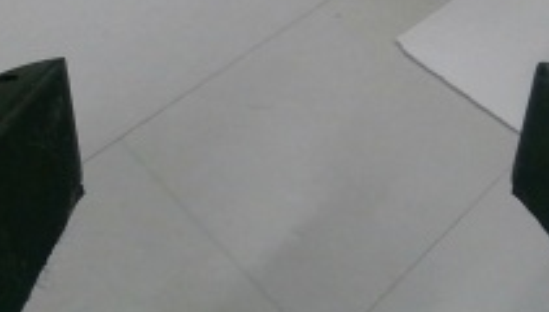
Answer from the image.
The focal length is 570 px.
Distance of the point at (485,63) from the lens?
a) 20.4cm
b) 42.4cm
a) 20.4cm

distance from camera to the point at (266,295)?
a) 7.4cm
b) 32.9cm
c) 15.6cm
c) 15.6cm

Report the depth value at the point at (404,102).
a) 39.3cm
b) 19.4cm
b) 19.4cm

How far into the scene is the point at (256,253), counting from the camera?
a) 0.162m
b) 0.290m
a) 0.162m

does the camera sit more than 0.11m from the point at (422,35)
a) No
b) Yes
b) Yes

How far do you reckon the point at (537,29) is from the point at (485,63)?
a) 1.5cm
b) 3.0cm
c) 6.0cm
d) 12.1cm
b) 3.0cm

